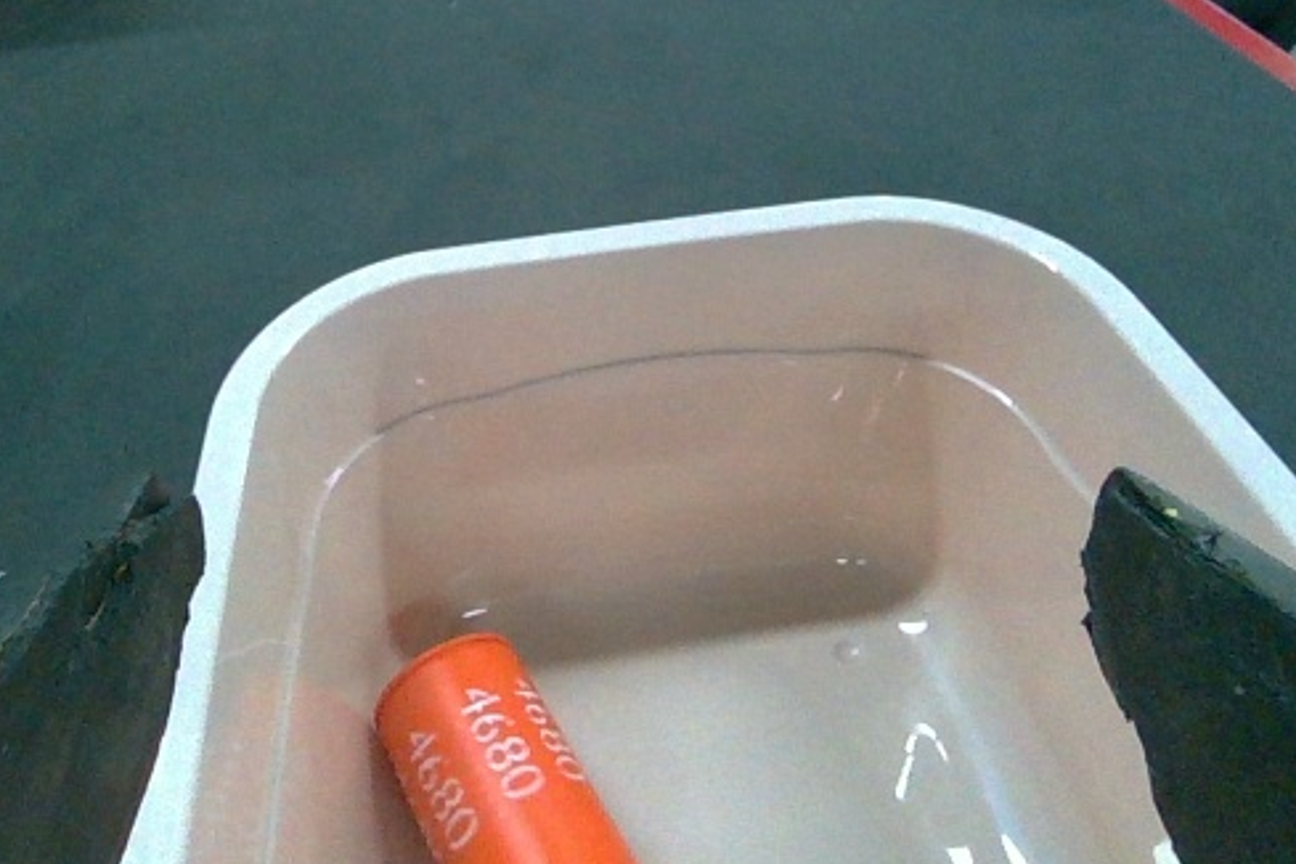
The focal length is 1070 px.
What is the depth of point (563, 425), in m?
0.329
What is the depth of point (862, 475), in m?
0.343
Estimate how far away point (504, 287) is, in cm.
30.2
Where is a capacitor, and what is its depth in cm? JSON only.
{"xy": [504, 775], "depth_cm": 28.3}
